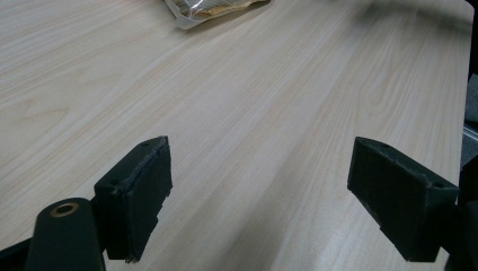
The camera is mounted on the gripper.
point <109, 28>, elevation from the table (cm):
0.0
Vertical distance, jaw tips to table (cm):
3.8
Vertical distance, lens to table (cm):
13.5
